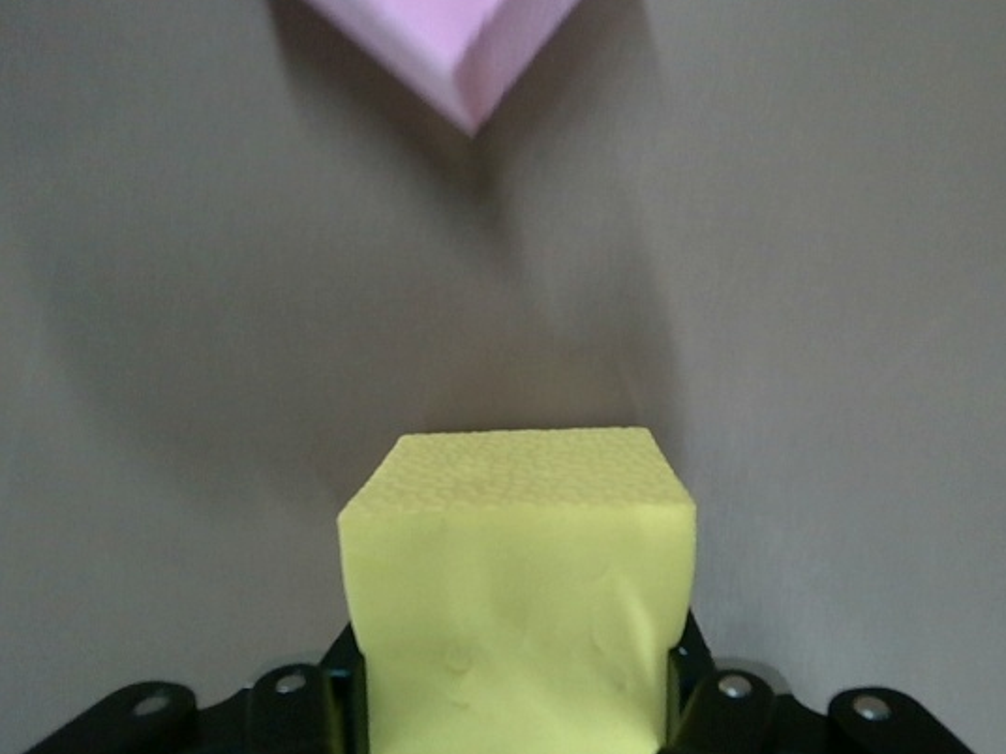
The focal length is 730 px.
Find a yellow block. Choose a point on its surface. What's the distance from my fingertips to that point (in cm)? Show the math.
Where the fingertips would meet: pixel (528, 644), depth ~ 16.4 cm
Yellow block: pixel (520, 559), depth ~ 11.9 cm
Ahead = object depth - fingertip depth = 11.9 - 16.4 = -4.5 cm
Right of the fingertips ~ 0.2 cm
Down from the fingertips ~ -3.1 cm
Straight-line distance = sqrt(ahead**2 + right**2 + down**2) = sqrt((-4.5)**2 + 0.2**2 + (-3.1)**2) = 5.5 cm
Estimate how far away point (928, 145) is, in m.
0.18
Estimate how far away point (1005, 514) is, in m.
0.20
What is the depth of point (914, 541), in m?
0.20
